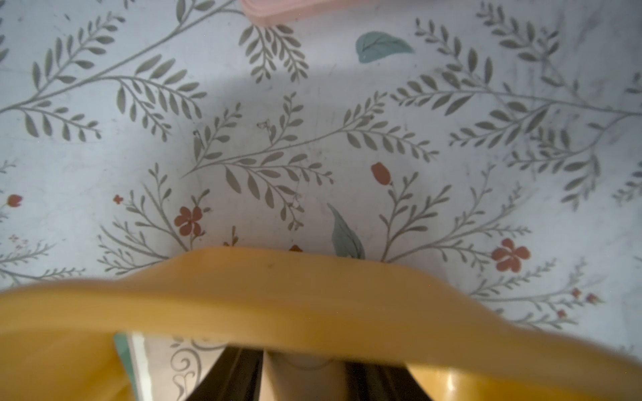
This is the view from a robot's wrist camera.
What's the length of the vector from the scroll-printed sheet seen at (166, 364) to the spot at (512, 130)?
18.3 cm.
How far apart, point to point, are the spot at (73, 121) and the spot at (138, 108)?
3.1 cm.
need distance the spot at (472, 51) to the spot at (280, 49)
8.1 cm.
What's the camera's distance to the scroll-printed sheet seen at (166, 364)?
10.6 cm.
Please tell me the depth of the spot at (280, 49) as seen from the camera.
9.7 cm.
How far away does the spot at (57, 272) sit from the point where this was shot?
10.7 cm.
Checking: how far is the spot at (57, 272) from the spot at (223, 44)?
12.6 cm.
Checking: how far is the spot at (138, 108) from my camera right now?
10.0 cm.
